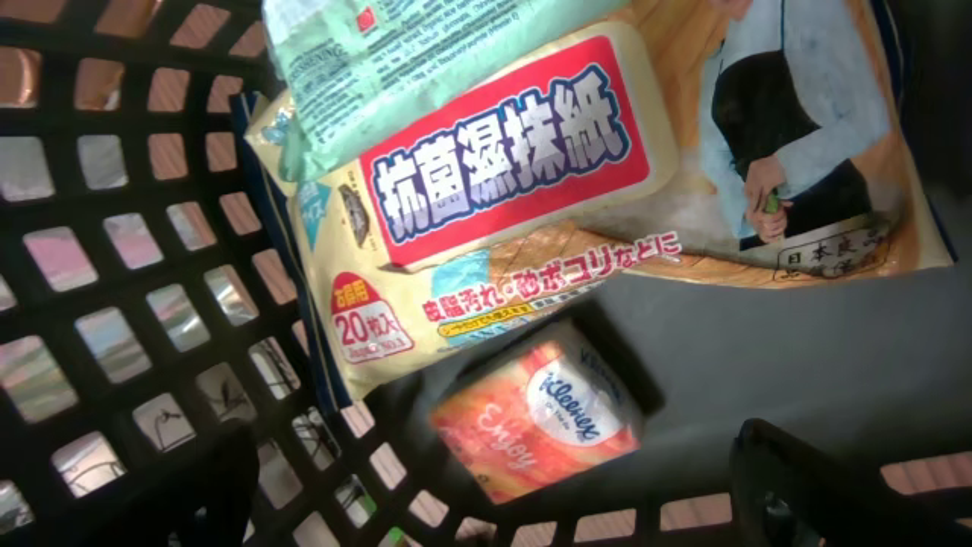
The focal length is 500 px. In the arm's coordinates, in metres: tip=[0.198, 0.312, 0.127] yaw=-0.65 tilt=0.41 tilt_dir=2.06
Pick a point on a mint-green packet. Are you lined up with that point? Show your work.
Mint-green packet: pixel (380, 60)
Where the gripper would land: (589, 287)
Error right in the image ≈ -0.047 m
Error up in the image ≈ 0.076 m
Image right, in the arm's axes = (cos(yaw), sin(yaw)) = (cos(-0.65), sin(-0.65)) = (0.796, -0.605)
Image up, in the arm's axes = (-sin(yaw), cos(yaw)) = (0.605, 0.796)
Move = error right · image right + error up · image up = -0.047 · (0.796, -0.605) + 0.076 · (0.605, 0.796) = (0.009, 0.089) m
Target = tip + move = (0.198, 0.312) + (0.009, 0.089) = (0.207, 0.401) m
Distance to move = √(0.009² + 0.089²) = 0.089 m
Lined up (within 0.02 m)? 0.089 ≥ 0.02, so no
